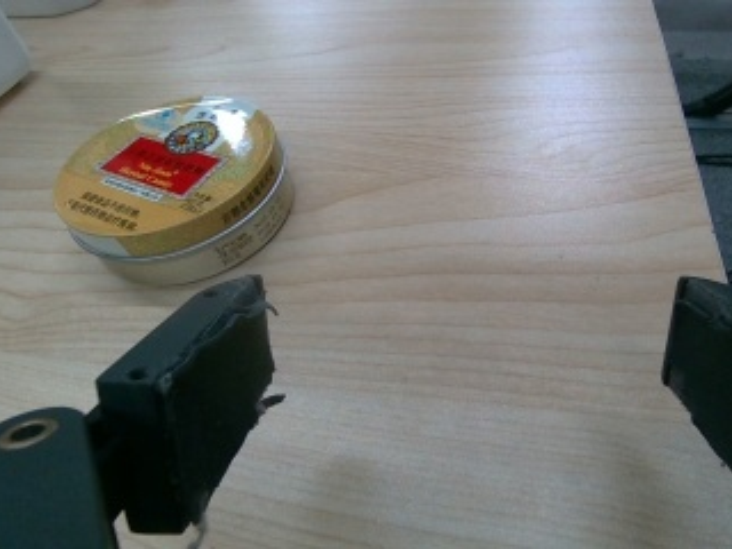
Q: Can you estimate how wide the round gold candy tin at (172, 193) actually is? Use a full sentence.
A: The width across the round gold candy tin at (172, 193) works out to 63 mm.
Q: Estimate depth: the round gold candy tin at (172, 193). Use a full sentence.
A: The distance from the camera to the round gold candy tin at (172, 193) is 145 mm.
